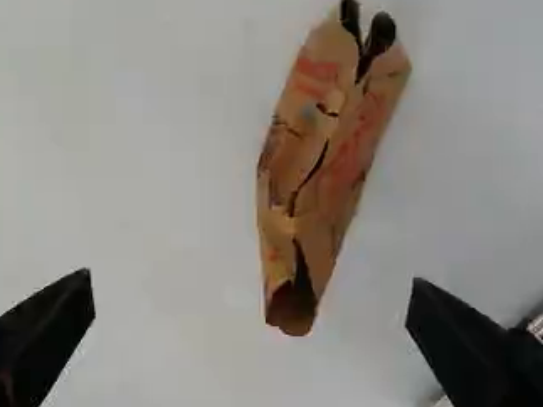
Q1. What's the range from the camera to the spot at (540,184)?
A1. That's 74.4 centimetres.

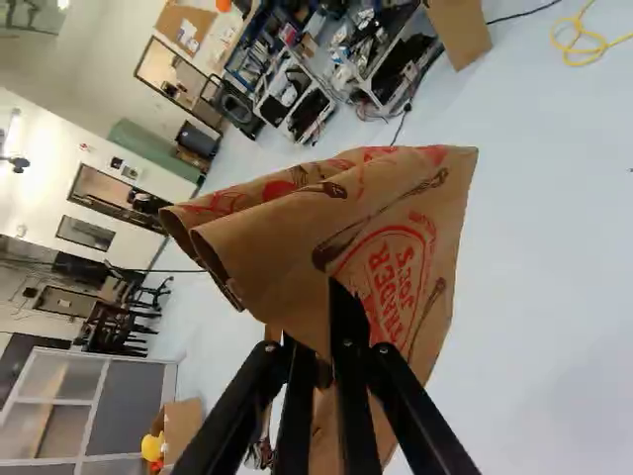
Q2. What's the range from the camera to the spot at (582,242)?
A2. That's 72.0 centimetres.

